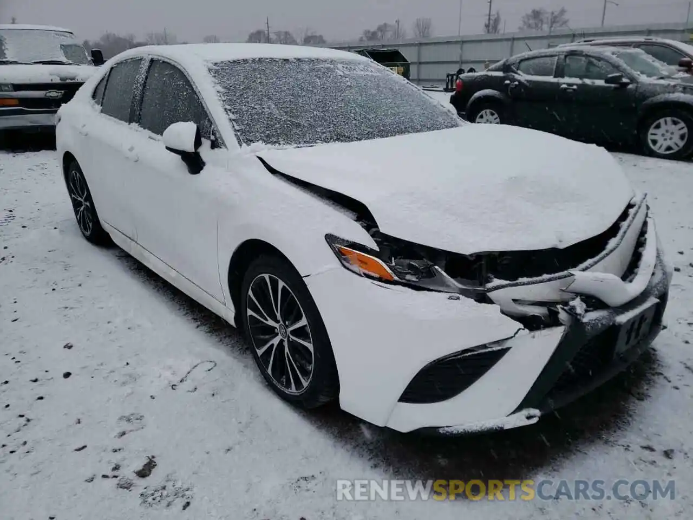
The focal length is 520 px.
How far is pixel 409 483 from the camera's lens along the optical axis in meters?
2.01

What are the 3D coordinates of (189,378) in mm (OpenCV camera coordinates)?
(-809, 610, 2670)

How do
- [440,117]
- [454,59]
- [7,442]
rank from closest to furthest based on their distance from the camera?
[7,442], [440,117], [454,59]

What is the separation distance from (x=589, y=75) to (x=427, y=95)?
4967 mm

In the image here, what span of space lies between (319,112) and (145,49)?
1.52m

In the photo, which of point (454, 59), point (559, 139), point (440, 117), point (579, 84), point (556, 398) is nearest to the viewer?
point (556, 398)

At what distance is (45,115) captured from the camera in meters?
8.25

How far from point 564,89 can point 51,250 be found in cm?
695

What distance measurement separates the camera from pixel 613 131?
724 centimetres

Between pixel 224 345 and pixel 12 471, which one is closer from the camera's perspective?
pixel 12 471

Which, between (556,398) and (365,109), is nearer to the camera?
(556,398)

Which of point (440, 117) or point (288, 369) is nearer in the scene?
point (288, 369)

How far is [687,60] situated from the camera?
7676 millimetres

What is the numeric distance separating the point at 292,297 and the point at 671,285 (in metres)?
2.71

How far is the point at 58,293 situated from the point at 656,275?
3.67 meters

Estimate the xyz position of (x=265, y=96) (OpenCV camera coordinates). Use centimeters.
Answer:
(-44, -89, 281)

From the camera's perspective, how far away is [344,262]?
1939 mm

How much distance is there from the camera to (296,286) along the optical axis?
213 centimetres

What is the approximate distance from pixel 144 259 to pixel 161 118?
925 mm

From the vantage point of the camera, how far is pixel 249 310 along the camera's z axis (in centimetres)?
250

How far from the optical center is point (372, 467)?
208 cm

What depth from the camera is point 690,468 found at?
2027 millimetres

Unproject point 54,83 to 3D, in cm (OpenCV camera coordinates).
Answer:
(-466, -282, 827)
